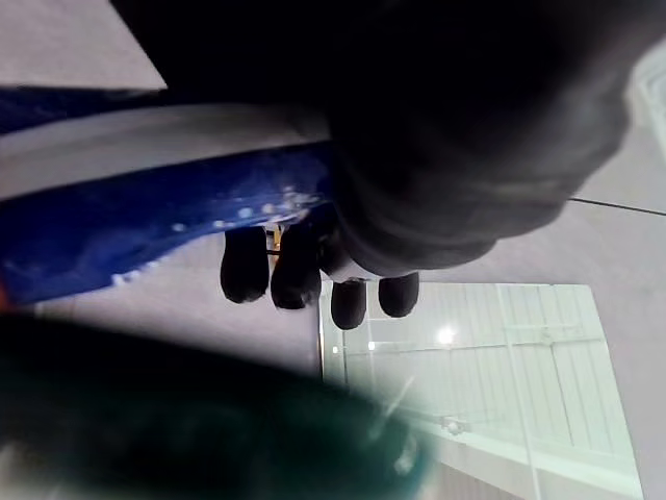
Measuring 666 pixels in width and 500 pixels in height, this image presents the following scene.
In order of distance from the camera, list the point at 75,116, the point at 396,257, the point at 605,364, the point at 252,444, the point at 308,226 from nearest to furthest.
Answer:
the point at 75,116
the point at 396,257
the point at 252,444
the point at 308,226
the point at 605,364

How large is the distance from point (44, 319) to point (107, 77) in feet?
1.30

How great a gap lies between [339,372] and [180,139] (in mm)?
409

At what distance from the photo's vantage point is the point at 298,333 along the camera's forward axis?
429 millimetres

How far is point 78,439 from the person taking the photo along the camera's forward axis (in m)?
0.07

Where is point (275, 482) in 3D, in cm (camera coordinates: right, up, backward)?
(-2.2, -7.1, -10.3)

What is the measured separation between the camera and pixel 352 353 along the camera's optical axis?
0.45 m

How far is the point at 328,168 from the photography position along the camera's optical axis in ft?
0.24

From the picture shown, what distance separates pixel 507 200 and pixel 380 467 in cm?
10.7

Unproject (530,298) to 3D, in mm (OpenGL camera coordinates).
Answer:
(336, -65, -567)

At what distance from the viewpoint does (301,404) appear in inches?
4.52

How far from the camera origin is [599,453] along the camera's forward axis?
0.54 m

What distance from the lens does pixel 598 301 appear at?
0.60m

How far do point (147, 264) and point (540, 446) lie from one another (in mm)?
627

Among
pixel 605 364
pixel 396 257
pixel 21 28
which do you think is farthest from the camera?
pixel 605 364

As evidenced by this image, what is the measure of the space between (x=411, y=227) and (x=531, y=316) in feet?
1.94

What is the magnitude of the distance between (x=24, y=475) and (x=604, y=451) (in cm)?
75.4

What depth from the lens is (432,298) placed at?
50.6cm

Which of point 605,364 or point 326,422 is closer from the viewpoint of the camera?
point 326,422

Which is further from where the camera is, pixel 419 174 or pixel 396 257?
pixel 396 257

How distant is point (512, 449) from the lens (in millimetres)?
485

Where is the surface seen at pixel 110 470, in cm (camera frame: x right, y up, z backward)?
(-5.5, -5.0, -7.6)

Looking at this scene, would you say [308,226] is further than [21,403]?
Yes
